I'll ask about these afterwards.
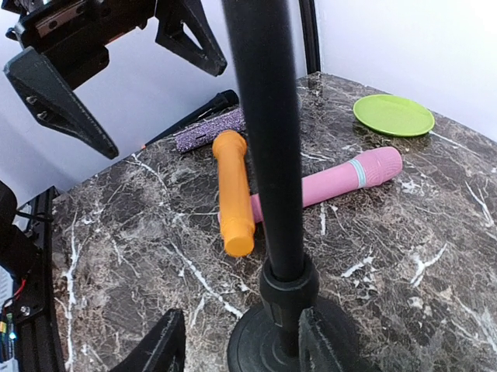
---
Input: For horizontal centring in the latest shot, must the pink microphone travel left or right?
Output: left
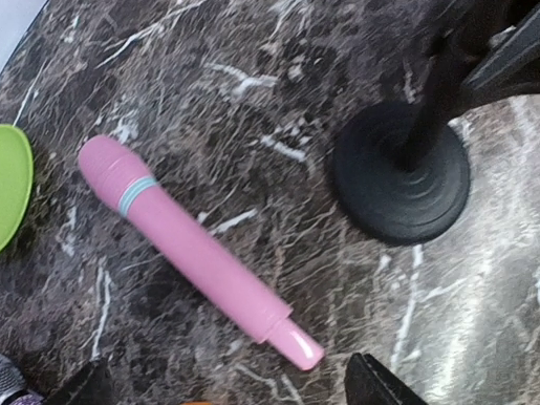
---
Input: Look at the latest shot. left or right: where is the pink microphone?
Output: left
